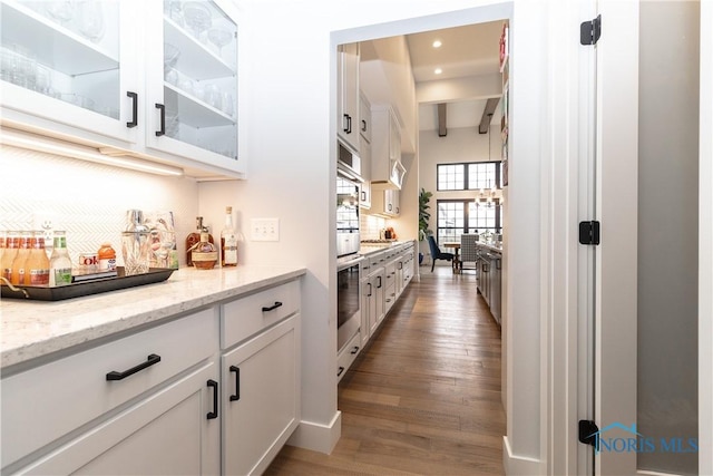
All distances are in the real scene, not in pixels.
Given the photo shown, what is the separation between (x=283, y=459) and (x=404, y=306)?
10.9ft

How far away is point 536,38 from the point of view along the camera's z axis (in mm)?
1433

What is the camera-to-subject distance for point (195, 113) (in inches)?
60.2

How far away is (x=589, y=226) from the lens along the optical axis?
130 cm

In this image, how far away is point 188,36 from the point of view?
4.65 ft

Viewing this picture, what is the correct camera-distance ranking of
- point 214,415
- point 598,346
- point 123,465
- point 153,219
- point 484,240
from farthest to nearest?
point 484,240 > point 153,219 > point 598,346 > point 214,415 > point 123,465

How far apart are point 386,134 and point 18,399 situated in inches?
175

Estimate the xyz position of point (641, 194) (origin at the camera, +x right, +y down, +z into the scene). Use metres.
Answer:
(1.05, -0.16, 1.23)

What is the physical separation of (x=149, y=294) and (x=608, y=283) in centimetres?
158

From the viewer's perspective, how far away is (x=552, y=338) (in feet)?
4.47

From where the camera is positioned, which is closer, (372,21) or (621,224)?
(621,224)

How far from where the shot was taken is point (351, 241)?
254cm

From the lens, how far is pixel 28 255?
0.95 metres

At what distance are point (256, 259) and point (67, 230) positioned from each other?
0.77 meters

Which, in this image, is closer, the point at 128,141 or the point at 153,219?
the point at 128,141

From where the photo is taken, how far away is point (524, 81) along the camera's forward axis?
146 cm

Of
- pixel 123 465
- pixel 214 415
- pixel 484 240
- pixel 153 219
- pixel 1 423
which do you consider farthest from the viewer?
pixel 484 240

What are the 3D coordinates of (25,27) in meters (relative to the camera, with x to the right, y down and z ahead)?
(-0.93, -0.59, 0.94)

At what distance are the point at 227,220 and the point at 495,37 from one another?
211 inches

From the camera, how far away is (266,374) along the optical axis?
1386 millimetres

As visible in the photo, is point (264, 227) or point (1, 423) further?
point (264, 227)

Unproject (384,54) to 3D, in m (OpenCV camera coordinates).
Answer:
(0.29, -1.88, 3.43)

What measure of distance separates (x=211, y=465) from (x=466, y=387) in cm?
183
